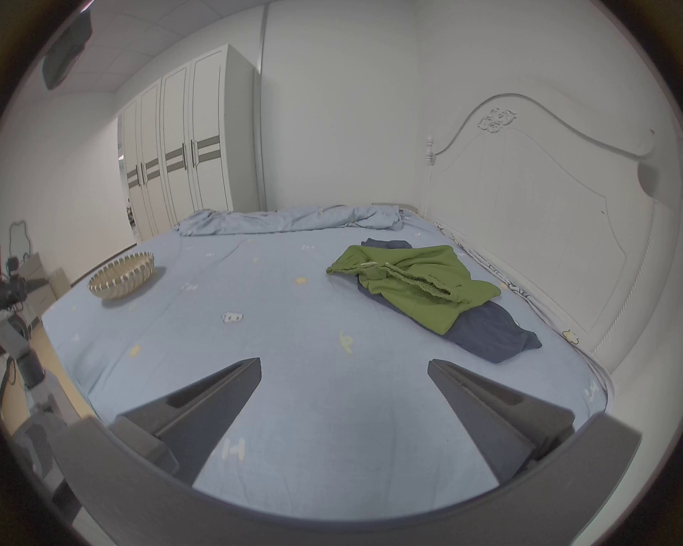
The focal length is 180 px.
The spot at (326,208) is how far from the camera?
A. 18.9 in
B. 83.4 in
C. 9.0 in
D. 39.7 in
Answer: D. 39.7 in
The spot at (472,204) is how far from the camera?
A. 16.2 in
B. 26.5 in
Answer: B. 26.5 in
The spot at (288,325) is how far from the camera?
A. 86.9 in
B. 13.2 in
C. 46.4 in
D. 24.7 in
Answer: B. 13.2 in
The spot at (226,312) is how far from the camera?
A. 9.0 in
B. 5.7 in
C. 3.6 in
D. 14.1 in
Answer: D. 14.1 in
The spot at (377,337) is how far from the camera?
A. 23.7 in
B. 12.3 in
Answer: B. 12.3 in
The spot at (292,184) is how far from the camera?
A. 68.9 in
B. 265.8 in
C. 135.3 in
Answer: A. 68.9 in
